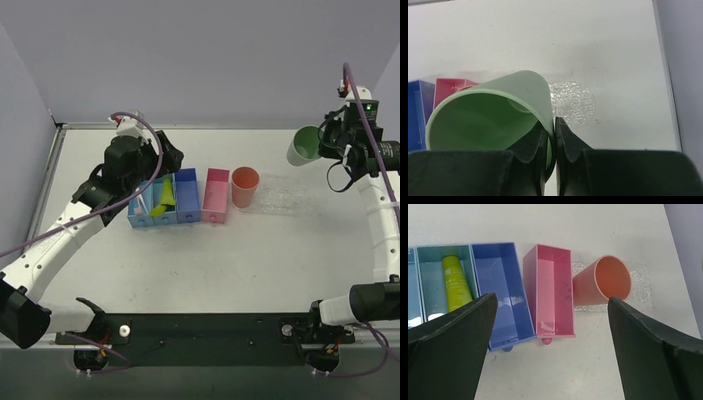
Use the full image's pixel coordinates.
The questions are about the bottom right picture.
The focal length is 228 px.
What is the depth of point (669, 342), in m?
0.07
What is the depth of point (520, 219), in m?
0.49
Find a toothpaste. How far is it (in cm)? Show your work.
Position in the image: (455, 283)
Edge pixels: (445, 284), (466, 281)
Apparent span = √((466 − 445)² + (284 − 281)²) = 21 px
Real span ≈ 3.1 cm
Distance = focal length × real span ÷ apparent span = 228 × 3.1 ÷ 21 = 33.7 cm
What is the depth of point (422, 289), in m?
0.30
